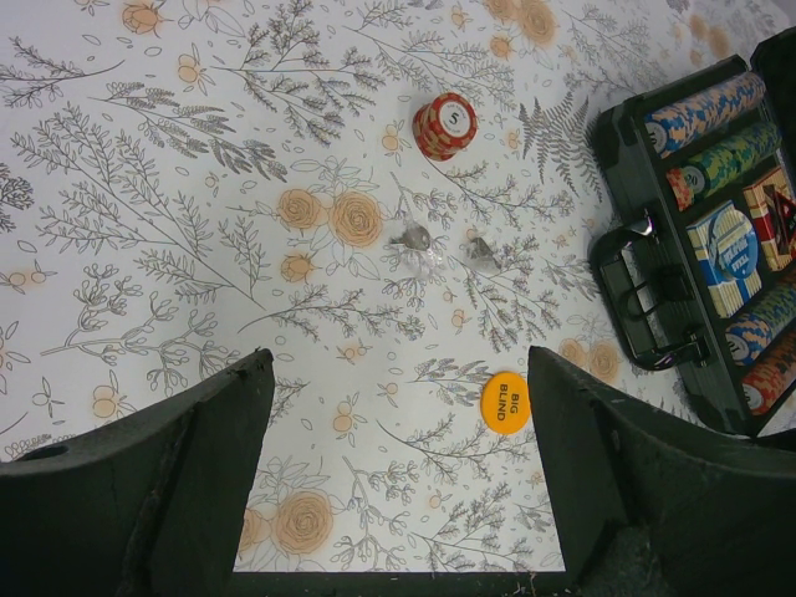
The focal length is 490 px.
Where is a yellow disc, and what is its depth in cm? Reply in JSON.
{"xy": [504, 397], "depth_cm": 38.2}
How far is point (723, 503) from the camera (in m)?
0.059
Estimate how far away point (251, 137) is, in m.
0.311
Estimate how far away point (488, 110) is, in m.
0.402
